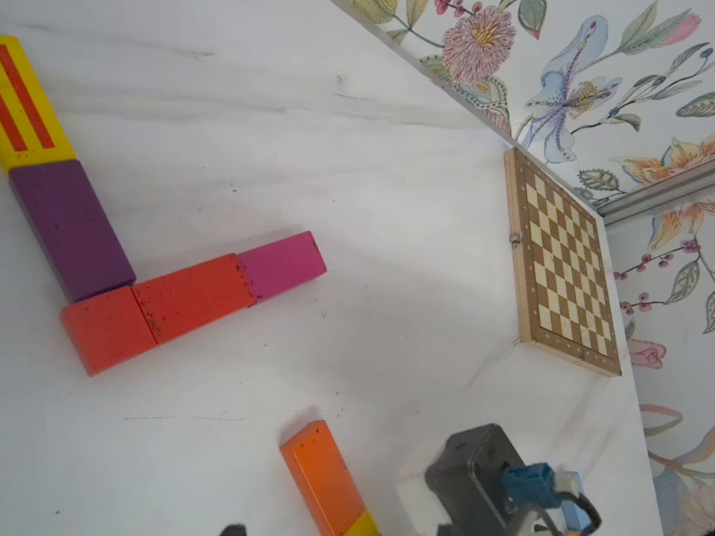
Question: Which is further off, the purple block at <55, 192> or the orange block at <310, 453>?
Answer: The orange block.

